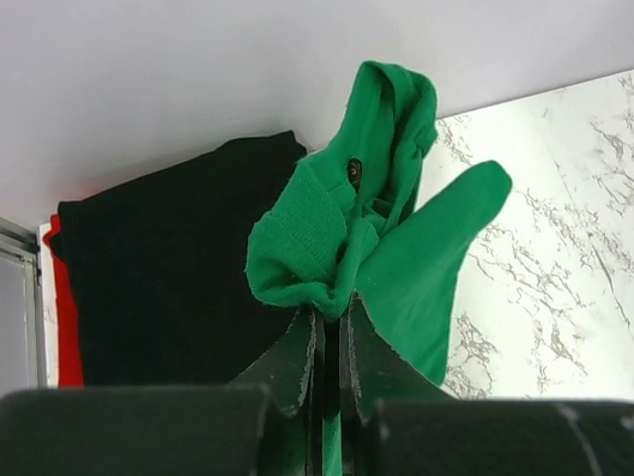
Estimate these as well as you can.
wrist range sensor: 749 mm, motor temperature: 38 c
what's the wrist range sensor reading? 749 mm
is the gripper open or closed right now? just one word closed
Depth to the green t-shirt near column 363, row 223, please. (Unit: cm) Approximately 14 cm.
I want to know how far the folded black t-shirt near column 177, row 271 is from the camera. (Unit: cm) Depth: 45 cm.
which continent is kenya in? kenya is in africa.
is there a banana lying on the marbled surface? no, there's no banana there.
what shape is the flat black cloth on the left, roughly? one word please rectangle
